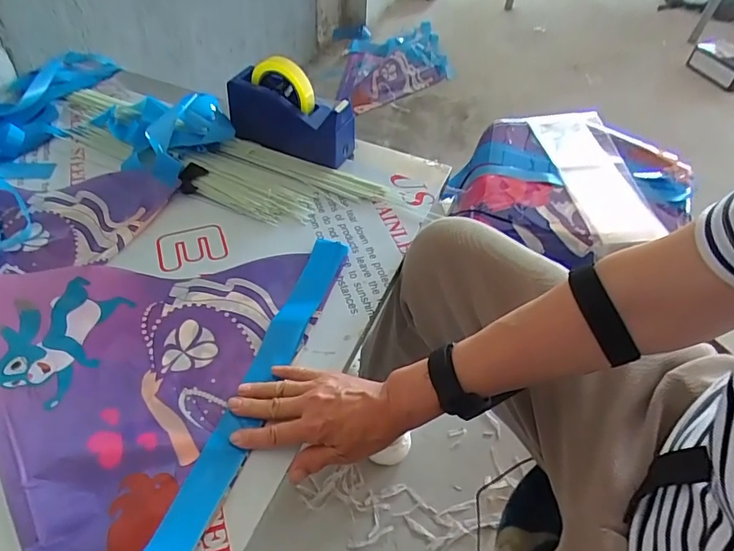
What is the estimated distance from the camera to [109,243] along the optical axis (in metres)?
0.619

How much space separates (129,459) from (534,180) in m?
0.699

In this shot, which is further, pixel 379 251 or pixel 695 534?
pixel 379 251

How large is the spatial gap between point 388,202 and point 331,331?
242 millimetres

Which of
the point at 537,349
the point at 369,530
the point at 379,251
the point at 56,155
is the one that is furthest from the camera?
the point at 369,530

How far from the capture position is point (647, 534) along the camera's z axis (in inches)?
13.79

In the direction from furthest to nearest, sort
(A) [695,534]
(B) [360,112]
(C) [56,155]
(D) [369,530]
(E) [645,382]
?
1. (B) [360,112]
2. (D) [369,530]
3. (C) [56,155]
4. (E) [645,382]
5. (A) [695,534]

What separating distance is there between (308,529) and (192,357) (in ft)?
1.572

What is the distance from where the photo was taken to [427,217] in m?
0.717

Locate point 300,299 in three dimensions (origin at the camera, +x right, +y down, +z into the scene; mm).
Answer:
(-84, 29, 597)

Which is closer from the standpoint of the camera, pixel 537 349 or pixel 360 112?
pixel 537 349

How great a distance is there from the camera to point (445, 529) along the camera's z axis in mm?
886

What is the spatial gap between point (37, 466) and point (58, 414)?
56 mm

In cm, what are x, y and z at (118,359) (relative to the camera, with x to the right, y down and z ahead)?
(-28.8, 9.7, 53.1)

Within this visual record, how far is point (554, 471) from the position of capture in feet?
1.433

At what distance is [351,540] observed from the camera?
33.71 inches

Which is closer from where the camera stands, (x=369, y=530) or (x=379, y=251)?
(x=379, y=251)

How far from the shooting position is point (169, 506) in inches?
17.31

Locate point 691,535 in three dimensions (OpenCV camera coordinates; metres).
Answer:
(0.197, 0.160, 0.327)

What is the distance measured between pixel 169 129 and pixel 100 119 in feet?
0.465

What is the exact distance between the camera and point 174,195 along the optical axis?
27.50 inches

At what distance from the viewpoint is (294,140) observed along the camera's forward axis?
2.454 ft

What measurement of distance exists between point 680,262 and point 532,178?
0.502m
